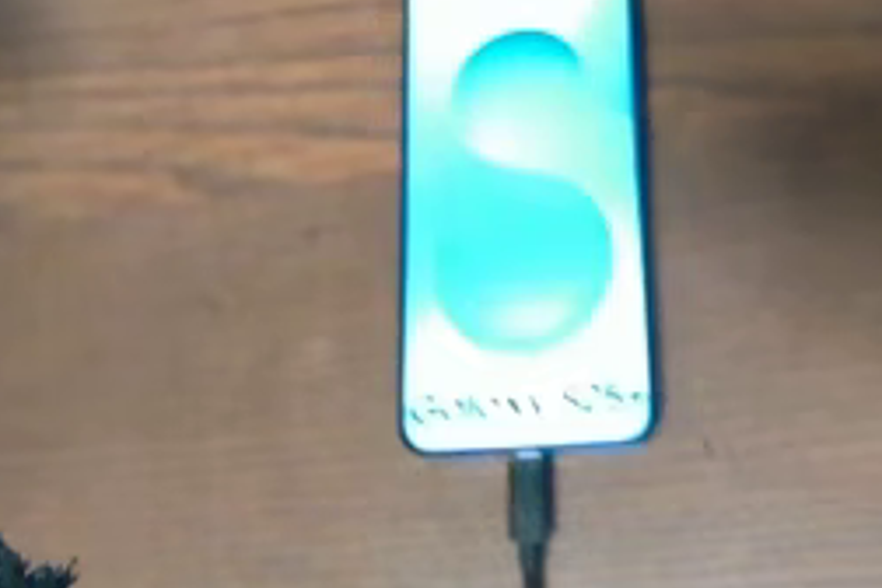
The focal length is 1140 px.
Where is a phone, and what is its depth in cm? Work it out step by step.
Position in the image: (526, 313)
Endpoints: (402, 202), (644, 193)
Apparent span = sqrt((644 - 402)^2 + (202 - 193)^2) = 242 px
Physical span: about 7.4 cm
Distance from the camera = focal length * physical span / apparent span = 1140 * 7.4 / 242 = 34.9 cm
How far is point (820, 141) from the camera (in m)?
0.335
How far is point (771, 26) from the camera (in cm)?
34.8
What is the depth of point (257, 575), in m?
0.331
